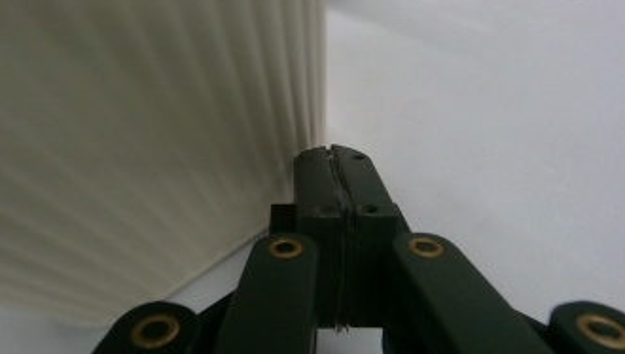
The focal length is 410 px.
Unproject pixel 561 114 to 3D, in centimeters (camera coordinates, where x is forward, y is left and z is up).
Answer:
(13.7, -8.1, 2.1)

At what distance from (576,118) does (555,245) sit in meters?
0.04

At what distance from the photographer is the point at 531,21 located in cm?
15.5

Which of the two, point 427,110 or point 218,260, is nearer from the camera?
point 218,260

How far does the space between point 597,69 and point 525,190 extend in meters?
0.06

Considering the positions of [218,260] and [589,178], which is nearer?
[218,260]

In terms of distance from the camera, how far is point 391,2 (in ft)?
0.53

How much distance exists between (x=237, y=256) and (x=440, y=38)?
4.32 inches

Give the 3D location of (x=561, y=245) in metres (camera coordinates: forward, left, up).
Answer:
(0.118, -0.069, -0.019)

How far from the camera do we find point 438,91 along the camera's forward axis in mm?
142

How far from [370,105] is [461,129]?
0.100ft

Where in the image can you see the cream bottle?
[99, 108]

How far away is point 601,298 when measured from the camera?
112 millimetres

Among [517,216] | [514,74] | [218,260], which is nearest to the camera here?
[218,260]

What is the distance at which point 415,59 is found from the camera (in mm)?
149

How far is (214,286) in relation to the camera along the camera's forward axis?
0.10 meters

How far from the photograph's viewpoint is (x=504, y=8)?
15.8 centimetres

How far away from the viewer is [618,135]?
132 millimetres
